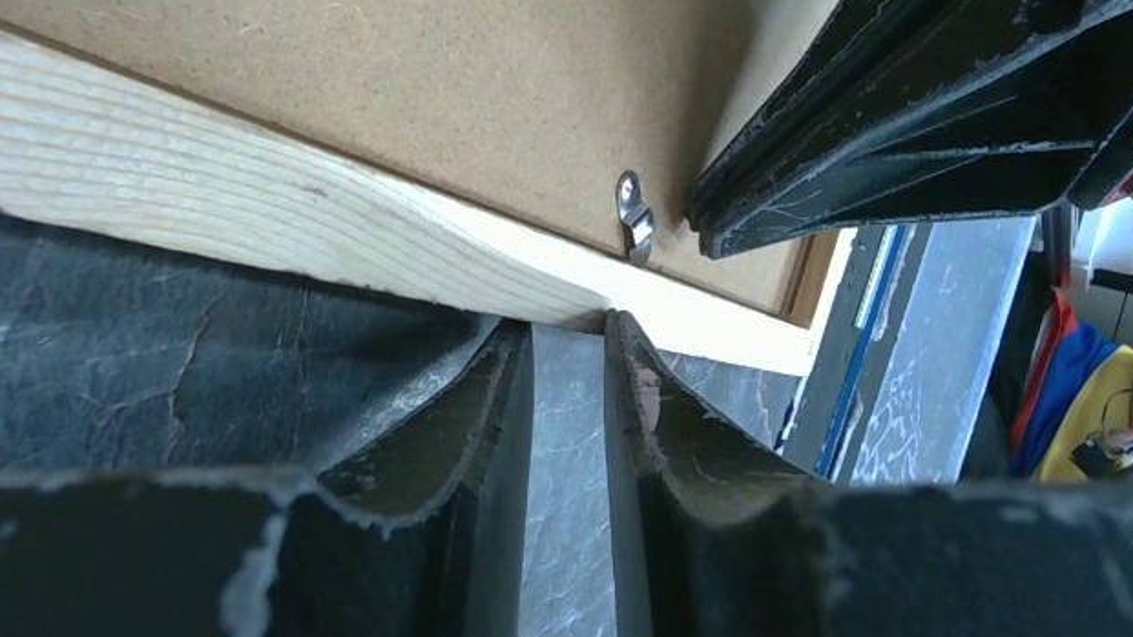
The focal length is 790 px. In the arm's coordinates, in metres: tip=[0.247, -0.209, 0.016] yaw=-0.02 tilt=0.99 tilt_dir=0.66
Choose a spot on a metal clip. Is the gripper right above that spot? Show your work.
Metal clip: at (634, 208)
Going straight down, the gripper lands at: (563, 327)
Offset right in the picture ≈ 0.028 m
Offset up in the picture ≈ 0.016 m
Picture right, in the arm's axes = (cos(yaw), sin(yaw)) = (cos(-0.02), sin(-0.02)) = (1.000, -0.020)
Picture up, in the arm's axes = (-sin(yaw), cos(yaw)) = (0.020, 1.000)
Move = offset right · picture right + offset up · picture up = 0.028 · (1.000, -0.020) + 0.016 · (0.020, 1.000) = (0.028, 0.015) m
Target = tip + move = (0.247, -0.209) + (0.028, 0.015) = (0.275, -0.194) m
Length of the move = √(0.028² + 0.015²) = 0.032 m
Lined up (within 0.02 m)? 0.032 ≥ 0.02, so no
